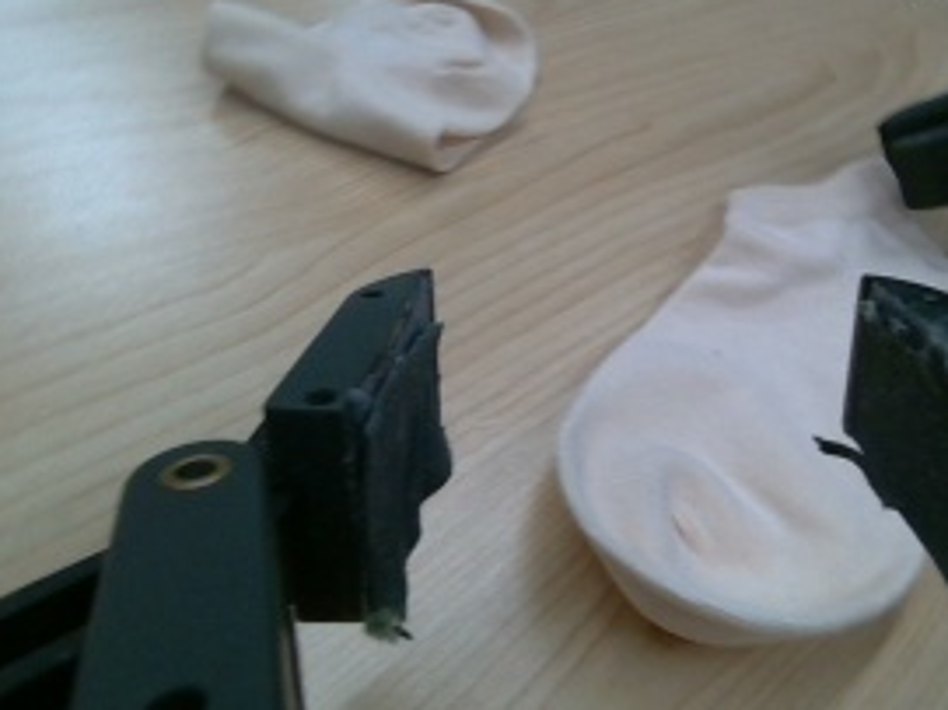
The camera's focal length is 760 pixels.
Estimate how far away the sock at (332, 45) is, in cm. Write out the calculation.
True size ≈ 10.0 cm
Opposite edges: (210, 9), (522, 102)
Size in pixels = sqrt((522 - 210)^2 + (102 - 9)^2) = 326 px
Distance from the camera = focal length * true size / size in pixels = 760 * 10.0 / 326 = 23.3 cm
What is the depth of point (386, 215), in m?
0.216
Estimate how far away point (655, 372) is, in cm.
18.5
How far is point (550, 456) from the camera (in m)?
0.170
